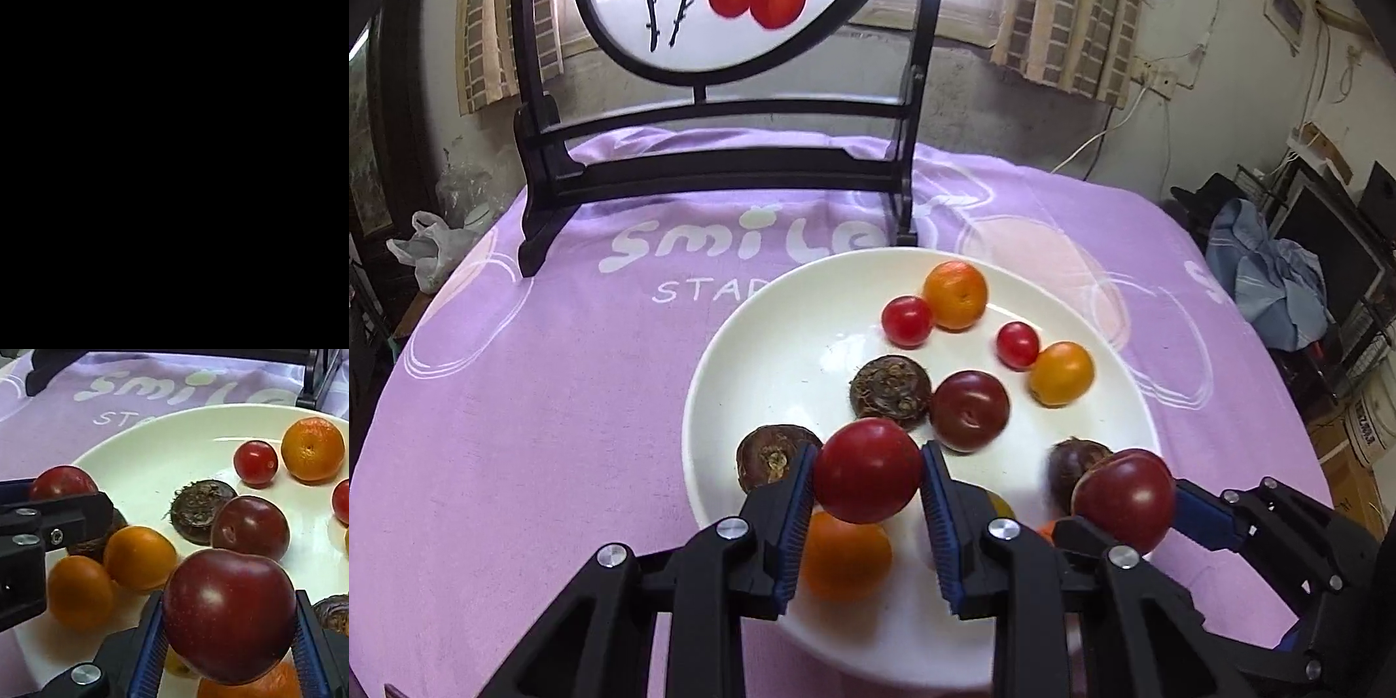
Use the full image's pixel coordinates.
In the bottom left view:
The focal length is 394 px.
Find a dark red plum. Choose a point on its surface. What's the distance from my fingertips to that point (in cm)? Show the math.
Where the fingertips would meet: at (233, 610), depth ~ 12.9 cm
Dark red plum: at (230, 615), depth ~ 9.5 cm
Ahead = object depth - fingertip depth = 9.5 - 12.9 = -3.4 cm
Right of the fingertips ~ -0.1 cm
Down from the fingertips ~ -0.8 cm
Straight-line distance = sqrt(ahead**2 + right**2 + down**2) = sqrt((-3.4)**2 + (-0.1)**2 + (-0.8)**2) = 3.5 cm
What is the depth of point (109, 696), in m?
0.073
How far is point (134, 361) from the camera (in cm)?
44.3
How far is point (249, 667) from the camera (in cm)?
9.7
